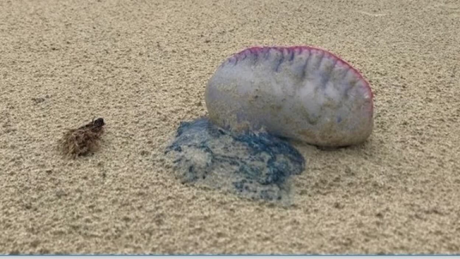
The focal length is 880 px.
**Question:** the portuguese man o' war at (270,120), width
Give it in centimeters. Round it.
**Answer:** 12 centimeters

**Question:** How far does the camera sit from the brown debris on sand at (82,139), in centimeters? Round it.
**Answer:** 54 centimeters

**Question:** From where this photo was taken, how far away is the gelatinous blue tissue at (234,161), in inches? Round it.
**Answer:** 20 inches

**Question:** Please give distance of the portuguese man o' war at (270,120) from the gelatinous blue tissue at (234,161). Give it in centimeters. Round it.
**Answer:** 3 centimeters

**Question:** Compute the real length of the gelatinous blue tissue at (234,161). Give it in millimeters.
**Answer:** 76 millimeters

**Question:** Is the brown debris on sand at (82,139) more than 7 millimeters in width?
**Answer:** Yep

